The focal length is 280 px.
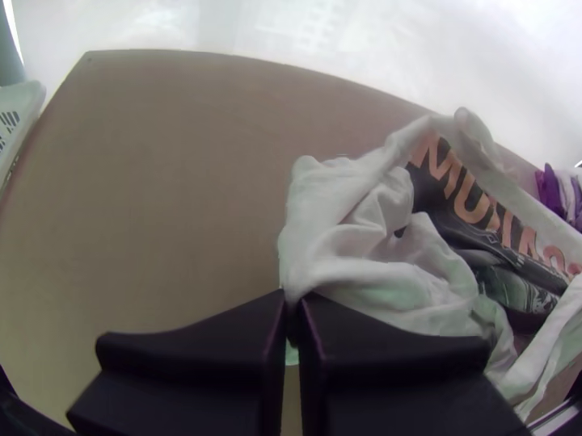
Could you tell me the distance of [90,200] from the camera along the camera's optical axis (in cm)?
22.3

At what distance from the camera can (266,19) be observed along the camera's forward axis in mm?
448

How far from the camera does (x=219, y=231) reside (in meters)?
0.247

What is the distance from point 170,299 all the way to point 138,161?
0.144 m

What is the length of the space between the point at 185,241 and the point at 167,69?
24.5cm

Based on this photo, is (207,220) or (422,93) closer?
(207,220)

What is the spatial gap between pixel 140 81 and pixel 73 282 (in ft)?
0.850

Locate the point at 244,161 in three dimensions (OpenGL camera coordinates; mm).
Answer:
(-48, 59, -282)

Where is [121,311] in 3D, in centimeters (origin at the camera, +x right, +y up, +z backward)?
(-14.4, -7.8, -19.5)

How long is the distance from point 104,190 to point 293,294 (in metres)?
0.233

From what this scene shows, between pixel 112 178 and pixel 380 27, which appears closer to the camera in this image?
pixel 112 178

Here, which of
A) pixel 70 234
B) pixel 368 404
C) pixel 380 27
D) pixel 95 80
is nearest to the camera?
pixel 368 404

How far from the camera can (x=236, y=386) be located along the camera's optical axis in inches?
1.53

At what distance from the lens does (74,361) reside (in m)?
0.163

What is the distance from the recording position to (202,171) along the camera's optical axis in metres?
0.266

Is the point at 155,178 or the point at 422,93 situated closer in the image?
the point at 155,178

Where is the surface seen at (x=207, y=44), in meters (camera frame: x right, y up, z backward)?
(-0.174, 0.365, -0.482)

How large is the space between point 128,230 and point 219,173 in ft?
0.346

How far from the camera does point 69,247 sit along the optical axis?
0.200 meters

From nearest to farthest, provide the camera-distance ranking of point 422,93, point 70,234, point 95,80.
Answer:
point 70,234 → point 95,80 → point 422,93

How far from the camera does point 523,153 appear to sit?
608 millimetres

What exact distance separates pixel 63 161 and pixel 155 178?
123 millimetres

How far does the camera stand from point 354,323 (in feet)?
0.212
